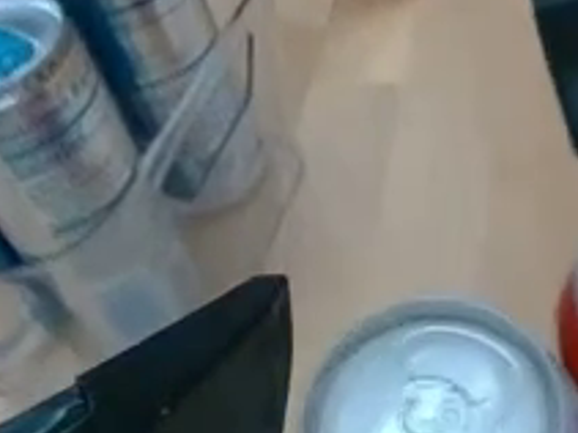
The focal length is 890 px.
- How far from the camera would you say the spot at pixel 406,228 is?
- ~36.3 centimeters
- How far from the camera would you say the spot at pixel 475,258 is?
- ~34.5 centimeters
- How far from the camera would you say the spot at pixel 341,250 is?
- ~36.4 centimeters
- How far from the camera would you say the spot at pixel 212,108 is?
- ~35.2 centimeters
- How far from the camera would you say the spot at pixel 341,198 is?
- ~38.3 centimeters
- How far from the camera would you say the spot at pixel 357,149 is?
- ~39.9 centimeters
- How far from the camera would you say the spot at pixel 321,124 is?
- ~41.5 centimeters
